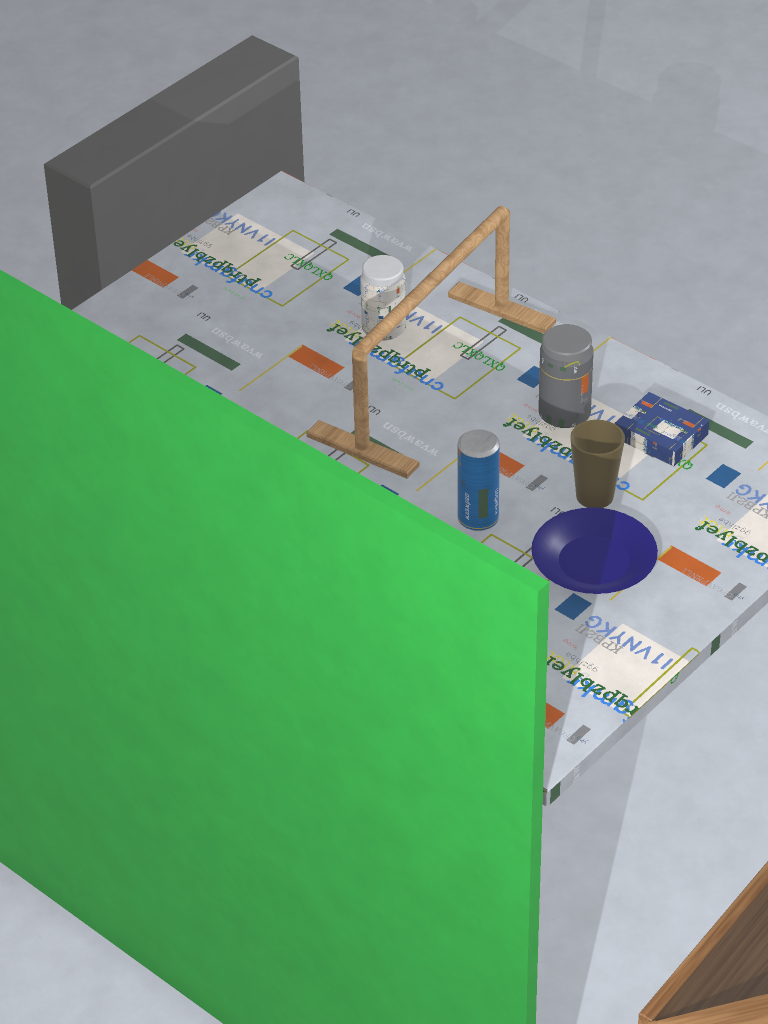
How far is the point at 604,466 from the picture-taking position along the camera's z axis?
3471 mm

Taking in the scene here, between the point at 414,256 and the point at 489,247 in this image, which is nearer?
the point at 414,256

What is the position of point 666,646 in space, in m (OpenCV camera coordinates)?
(0.347, 0.165, 3.344)

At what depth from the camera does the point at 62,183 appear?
14.818 ft

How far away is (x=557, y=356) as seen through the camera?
356.6 centimetres

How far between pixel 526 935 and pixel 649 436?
2.307ft

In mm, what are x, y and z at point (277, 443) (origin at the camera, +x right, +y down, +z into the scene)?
(-121, -78, 3088)

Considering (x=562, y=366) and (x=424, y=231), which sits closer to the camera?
(x=562, y=366)

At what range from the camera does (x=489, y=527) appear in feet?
11.480

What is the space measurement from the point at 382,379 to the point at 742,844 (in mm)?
1036

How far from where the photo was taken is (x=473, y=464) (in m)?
3.422

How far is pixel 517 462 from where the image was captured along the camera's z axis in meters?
3.600

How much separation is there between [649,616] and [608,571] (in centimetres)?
9.0

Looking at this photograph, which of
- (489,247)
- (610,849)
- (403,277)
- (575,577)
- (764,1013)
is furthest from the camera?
(489,247)

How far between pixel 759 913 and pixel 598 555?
94.3cm

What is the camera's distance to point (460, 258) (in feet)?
11.944

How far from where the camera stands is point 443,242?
5.414m
